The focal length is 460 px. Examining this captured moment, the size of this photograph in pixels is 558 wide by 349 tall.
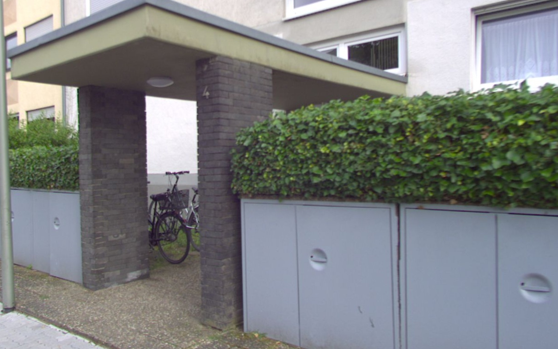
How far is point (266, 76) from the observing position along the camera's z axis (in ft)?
14.1

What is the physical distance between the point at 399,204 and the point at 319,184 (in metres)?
0.55

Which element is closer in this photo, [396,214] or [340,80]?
[396,214]

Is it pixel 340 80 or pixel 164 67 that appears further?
pixel 340 80

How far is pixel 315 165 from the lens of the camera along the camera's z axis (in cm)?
333

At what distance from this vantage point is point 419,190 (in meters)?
2.93

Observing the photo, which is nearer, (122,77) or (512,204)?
(512,204)

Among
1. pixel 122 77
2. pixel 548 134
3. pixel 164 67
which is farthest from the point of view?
pixel 122 77

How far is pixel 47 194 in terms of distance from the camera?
6.00 meters

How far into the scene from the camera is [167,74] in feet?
14.6

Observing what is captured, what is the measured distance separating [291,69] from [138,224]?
2.51m

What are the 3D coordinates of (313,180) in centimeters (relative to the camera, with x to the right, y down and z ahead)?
(24, 4, 335)

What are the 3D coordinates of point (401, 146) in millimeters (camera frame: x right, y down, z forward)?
(747, -167, 2972)

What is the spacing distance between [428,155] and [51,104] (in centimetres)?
1320

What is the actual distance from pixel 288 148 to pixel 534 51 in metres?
4.77

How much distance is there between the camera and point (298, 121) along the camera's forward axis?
3.49 meters

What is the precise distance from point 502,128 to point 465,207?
47 centimetres

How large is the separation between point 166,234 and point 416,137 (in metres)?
4.18

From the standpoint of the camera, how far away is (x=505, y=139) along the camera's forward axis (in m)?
2.65

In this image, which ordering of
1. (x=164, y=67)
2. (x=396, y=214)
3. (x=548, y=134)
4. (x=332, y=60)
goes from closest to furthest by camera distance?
(x=548, y=134), (x=396, y=214), (x=164, y=67), (x=332, y=60)

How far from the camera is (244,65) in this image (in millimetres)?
4039

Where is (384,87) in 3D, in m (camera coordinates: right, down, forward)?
(1.42, -1.15, 6.50)

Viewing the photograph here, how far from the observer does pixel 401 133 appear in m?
3.03
